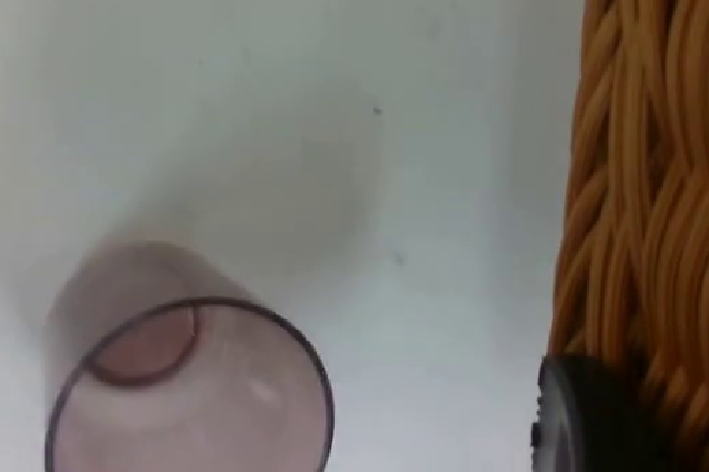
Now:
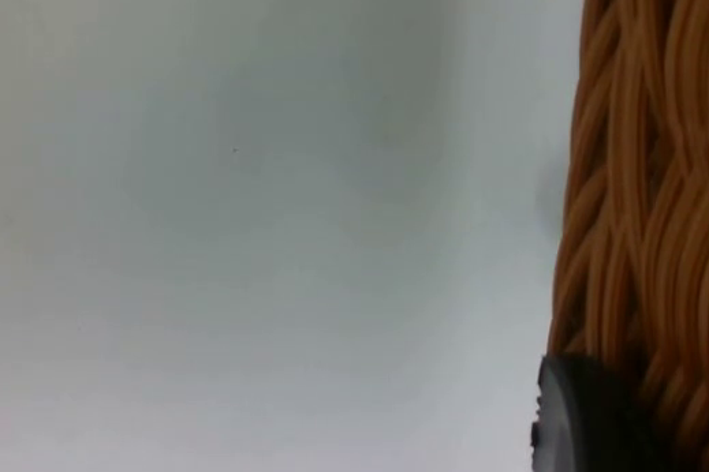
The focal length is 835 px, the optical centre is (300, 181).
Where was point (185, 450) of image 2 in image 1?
out of view
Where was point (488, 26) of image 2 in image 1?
out of view
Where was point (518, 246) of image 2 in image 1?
out of view
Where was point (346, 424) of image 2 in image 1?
out of view
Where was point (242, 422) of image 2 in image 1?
out of view
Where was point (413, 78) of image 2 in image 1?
out of view
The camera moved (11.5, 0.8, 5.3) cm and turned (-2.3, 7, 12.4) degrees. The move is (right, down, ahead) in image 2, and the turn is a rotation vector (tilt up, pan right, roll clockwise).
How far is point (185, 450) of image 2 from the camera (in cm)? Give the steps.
Same point in image 1: out of view, so can't triangulate
Depth by eye ≈ 31.4 cm
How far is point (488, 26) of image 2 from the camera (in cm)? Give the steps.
Same point in image 1: out of view, so can't triangulate
Depth by eye ≈ 36.3 cm
